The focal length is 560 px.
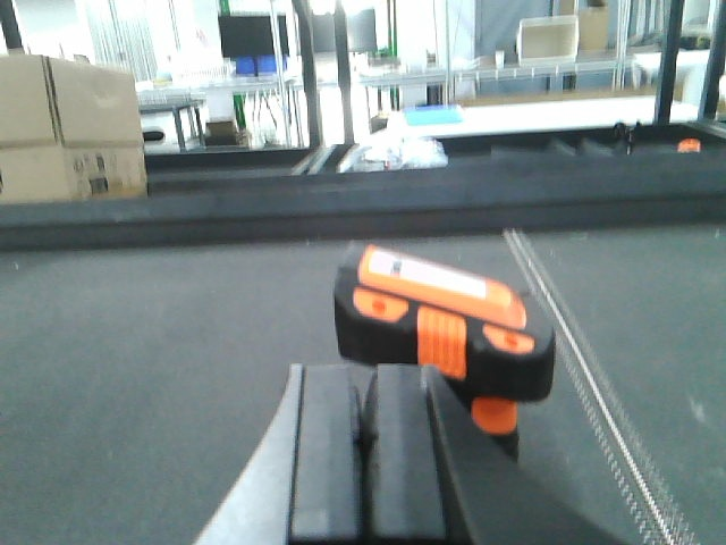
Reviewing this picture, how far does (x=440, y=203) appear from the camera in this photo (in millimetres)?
832

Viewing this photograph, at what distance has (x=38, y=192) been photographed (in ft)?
2.973

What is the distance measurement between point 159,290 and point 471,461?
702 millimetres

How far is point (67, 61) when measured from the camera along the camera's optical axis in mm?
906

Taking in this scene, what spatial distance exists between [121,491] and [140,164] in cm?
86.7

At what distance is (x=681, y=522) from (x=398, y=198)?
57.0cm

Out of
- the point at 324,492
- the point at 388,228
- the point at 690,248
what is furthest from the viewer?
the point at 388,228

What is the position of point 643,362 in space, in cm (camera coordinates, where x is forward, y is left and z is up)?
(49.6, -24.5, -9.1)

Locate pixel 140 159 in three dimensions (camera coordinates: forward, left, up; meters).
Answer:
(1.141, 0.448, 0.200)

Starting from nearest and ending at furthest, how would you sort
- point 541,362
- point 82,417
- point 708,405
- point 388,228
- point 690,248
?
point 541,362, point 708,405, point 82,417, point 690,248, point 388,228

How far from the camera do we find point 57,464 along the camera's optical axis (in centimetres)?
43.0

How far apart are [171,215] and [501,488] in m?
0.859

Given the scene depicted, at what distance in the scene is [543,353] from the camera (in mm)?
241

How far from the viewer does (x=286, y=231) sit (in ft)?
2.851

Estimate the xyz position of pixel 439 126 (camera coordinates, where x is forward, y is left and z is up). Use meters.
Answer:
(2.108, -0.287, 0.494)

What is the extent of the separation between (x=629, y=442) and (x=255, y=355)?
33.4 centimetres

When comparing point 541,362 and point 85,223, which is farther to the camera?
point 85,223

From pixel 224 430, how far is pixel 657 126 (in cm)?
164.3

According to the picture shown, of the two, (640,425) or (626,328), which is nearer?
(640,425)

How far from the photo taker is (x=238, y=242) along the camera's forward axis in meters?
0.881

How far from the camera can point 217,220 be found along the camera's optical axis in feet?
2.860

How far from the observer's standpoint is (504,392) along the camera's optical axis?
9.58 inches
